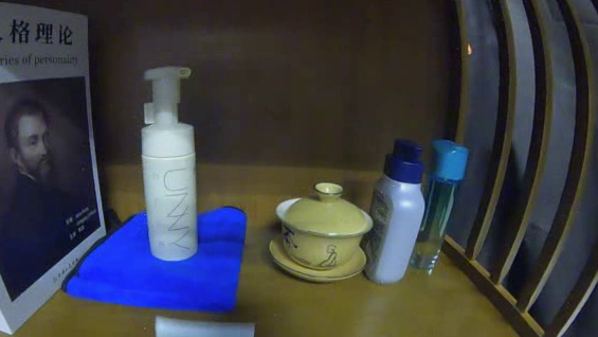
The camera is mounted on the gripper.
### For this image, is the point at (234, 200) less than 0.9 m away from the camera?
yes

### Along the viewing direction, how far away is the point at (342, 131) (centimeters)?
around 38.6 cm

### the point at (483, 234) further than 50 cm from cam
no

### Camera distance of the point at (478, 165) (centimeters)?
around 34.0 cm

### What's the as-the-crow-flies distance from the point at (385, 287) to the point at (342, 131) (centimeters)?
around 19.2 cm

